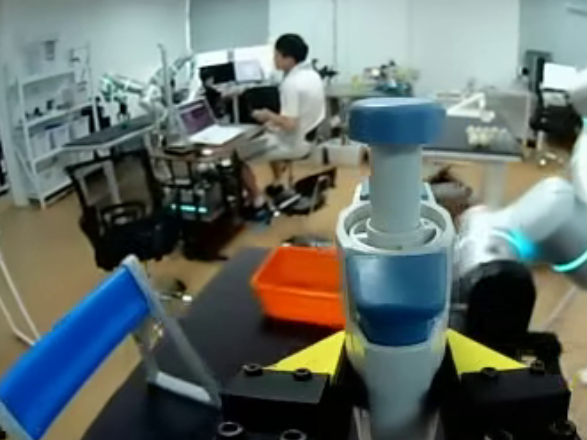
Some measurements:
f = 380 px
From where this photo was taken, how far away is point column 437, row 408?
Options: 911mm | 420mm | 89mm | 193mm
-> 89mm
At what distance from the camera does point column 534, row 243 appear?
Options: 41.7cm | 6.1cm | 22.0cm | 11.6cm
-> 41.7cm
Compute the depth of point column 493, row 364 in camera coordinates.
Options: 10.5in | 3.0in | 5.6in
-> 3.0in
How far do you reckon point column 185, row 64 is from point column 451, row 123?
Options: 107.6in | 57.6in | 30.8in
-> 107.6in
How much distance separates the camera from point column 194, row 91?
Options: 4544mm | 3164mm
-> 3164mm
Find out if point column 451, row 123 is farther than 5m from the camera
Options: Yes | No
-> No
